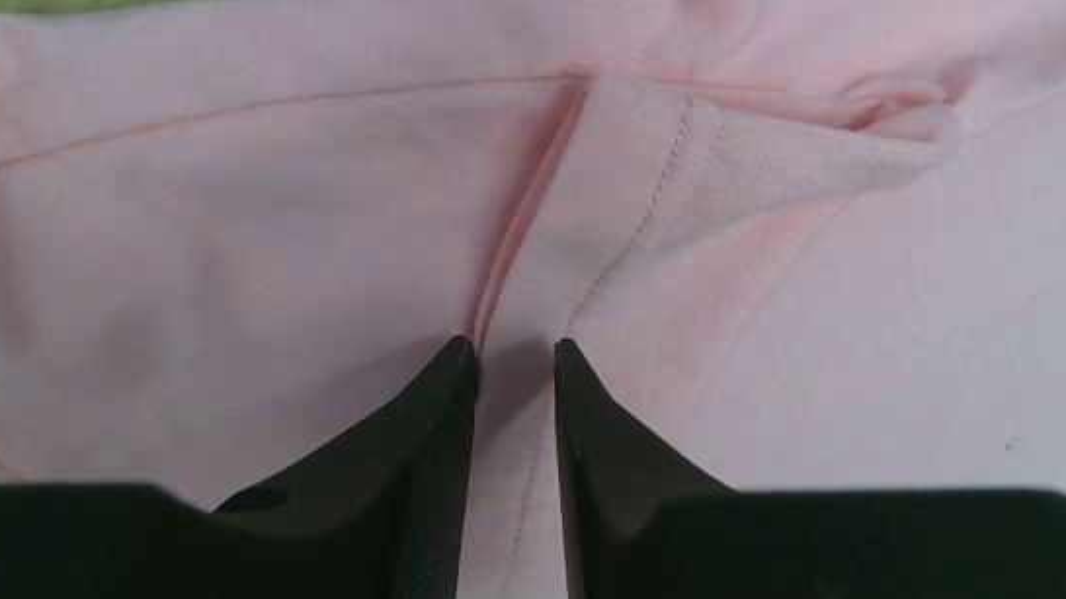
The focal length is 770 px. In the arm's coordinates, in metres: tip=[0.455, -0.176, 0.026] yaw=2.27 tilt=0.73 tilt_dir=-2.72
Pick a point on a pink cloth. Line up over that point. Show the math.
Pink cloth: at (781, 119)
Spot straight below the gripper: (511, 339)
Offset right in the picture ≈ 0.057 m
Offset up in the picture ≈ 0.043 m
Picture right, in the arm's axes = (cos(yaw), sin(yaw)) = (cos(2.27), sin(2.27)) = (-0.644, 0.765)
Picture up, in the arm's axes = (-sin(yaw), cos(yaw)) = (-0.765, -0.644)
Move = offset right × picture right + offset up × picture up = 0.057 × (-0.644, 0.765) + 0.043 × (-0.765, -0.644) = (-0.070, 0.016) m
Goal = tip + move = (0.455, -0.176) + (-0.070, 0.016) = (0.385, -0.160) m
Distance to move = √((-0.070)² + 0.016²) = 0.072 m
Lined up to begin with (within 0.02 m)? 0.072 ≥ 0.02, so no
